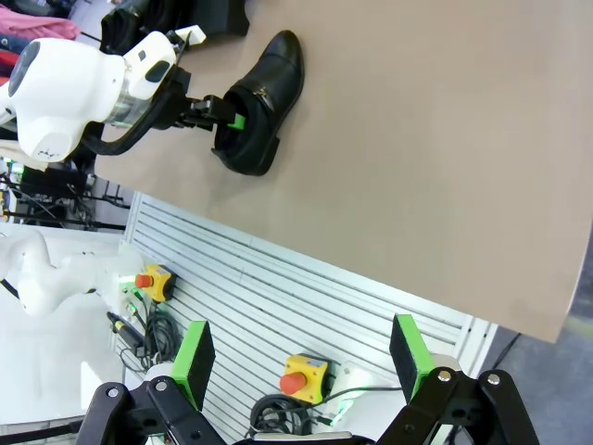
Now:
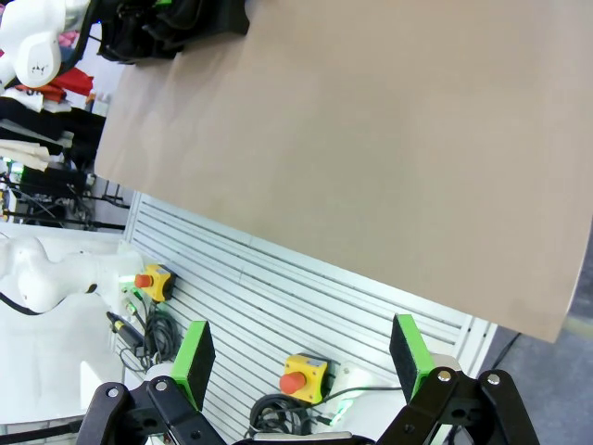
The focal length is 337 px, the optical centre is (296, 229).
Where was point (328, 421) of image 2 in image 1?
[328, 421]
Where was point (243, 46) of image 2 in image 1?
[242, 48]
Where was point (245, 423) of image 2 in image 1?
[245, 423]
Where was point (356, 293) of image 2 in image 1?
[356, 293]
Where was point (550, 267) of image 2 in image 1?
[550, 267]
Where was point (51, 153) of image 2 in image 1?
hidden
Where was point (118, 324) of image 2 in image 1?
[118, 324]
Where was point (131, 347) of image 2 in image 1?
[131, 347]
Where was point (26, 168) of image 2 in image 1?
[26, 168]
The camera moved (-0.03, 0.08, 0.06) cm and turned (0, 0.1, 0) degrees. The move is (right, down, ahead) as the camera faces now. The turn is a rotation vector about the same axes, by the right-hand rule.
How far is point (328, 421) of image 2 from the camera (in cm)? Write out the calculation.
In image 1: (328, 421)
Lens distortion: too large to triangulate
Depth by eye ≈ 55.0 cm
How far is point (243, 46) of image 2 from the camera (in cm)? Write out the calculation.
In image 1: (242, 48)
Lens distortion: too large to triangulate
Depth by eye ≈ 62.6 cm
